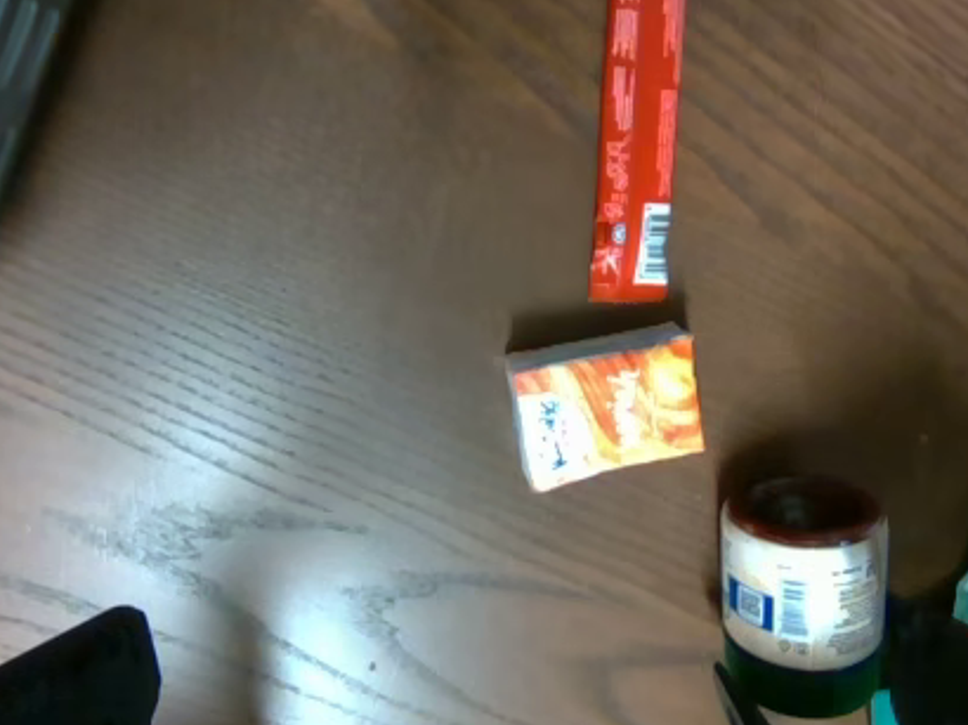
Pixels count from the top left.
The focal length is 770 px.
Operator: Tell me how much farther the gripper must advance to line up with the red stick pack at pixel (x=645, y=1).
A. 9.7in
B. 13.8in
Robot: A. 9.7in
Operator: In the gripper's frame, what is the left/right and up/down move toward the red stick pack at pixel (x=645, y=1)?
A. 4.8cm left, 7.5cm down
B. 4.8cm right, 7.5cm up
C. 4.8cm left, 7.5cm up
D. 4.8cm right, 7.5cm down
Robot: B. 4.8cm right, 7.5cm up
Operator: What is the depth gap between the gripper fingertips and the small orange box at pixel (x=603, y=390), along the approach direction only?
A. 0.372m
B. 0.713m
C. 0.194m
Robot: C. 0.194m
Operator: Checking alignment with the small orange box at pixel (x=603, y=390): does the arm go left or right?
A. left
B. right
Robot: B. right
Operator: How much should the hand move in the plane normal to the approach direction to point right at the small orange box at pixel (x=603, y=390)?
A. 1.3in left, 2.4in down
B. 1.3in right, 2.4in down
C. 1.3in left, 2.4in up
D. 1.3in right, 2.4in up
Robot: B. 1.3in right, 2.4in down
